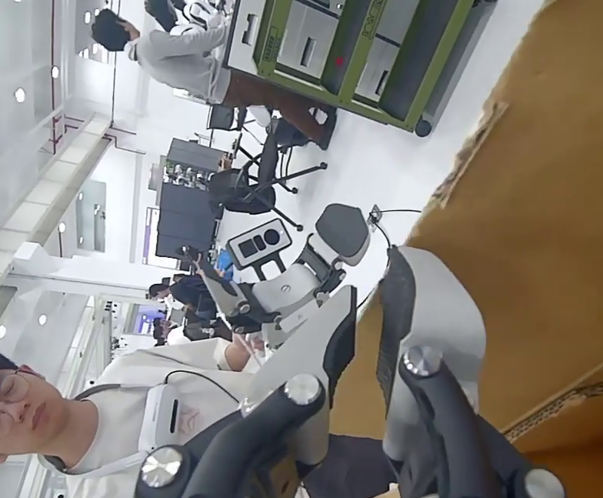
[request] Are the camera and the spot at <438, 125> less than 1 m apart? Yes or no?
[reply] no
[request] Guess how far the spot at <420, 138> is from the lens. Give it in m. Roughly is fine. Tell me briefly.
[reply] Depth: 1.7 m.
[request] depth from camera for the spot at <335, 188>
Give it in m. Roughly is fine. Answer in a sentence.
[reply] I'd say 2.6 m.
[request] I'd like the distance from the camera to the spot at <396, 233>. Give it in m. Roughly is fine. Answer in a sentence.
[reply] Its depth is about 1.8 m.
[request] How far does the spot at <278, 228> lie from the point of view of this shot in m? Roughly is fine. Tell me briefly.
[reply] Looks like 0.4 m.
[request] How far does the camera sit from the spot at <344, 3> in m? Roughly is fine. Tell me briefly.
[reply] 1.5 m.
